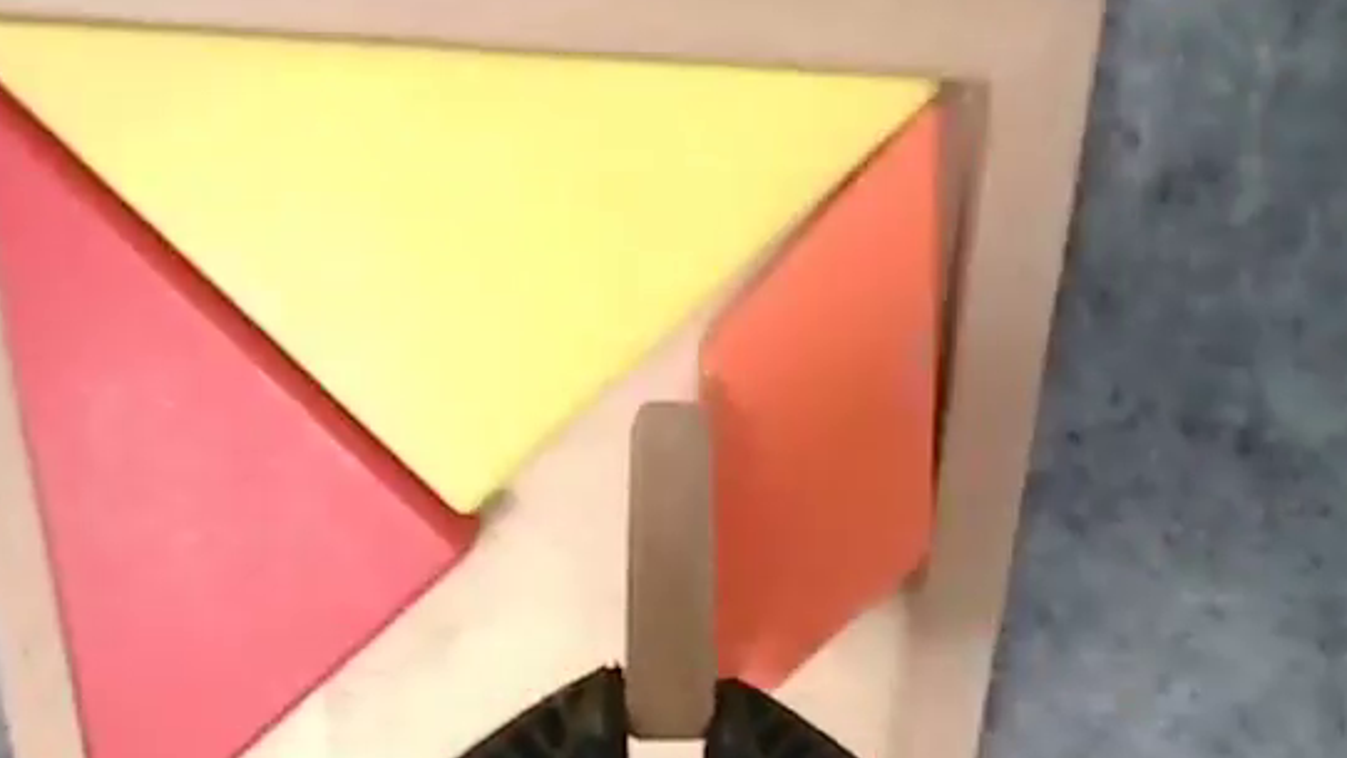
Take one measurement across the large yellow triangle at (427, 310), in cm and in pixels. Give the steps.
Actual size ~ 4.5 cm
Edges: (417, 473), (445, 49)
Size in pixels = sqrt((445 - 417)**2 + (473 - 49)**2) = 425 px
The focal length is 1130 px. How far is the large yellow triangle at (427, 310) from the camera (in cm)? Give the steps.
Distance from the camera = focal length * actual size / size in pixels = 1130 * 4.5 / 425 = 12.0 cm
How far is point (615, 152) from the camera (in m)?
0.116
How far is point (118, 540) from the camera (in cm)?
13.5
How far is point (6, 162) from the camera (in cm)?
11.9
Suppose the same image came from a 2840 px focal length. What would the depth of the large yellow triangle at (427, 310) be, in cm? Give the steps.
Distance from the camera = focal length * actual size / size in pixels = 2840 * 4.5 / 425 = 30.1 cm
